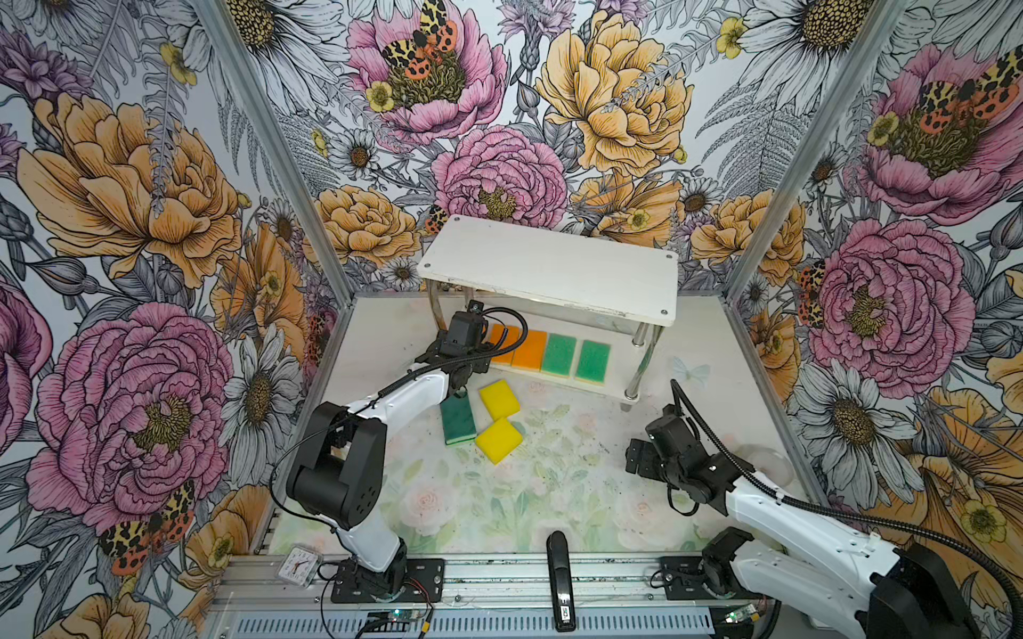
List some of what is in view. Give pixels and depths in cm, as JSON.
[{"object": "black stapler", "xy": [558, 554], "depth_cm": 74.9}, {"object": "yellow sponge block", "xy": [501, 401], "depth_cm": 99.2}, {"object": "aluminium front rail", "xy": [618, 596], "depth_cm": 73.8}, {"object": "yellow sponge flat", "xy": [501, 437], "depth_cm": 93.4}]
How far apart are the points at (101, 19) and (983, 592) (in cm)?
148.8
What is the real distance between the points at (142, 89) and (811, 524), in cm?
111.1
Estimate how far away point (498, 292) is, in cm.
77.6
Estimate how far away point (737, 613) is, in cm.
72.3
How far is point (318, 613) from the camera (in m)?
0.696
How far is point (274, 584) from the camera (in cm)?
75.9
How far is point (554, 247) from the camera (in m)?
0.851
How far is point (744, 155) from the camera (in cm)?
96.7
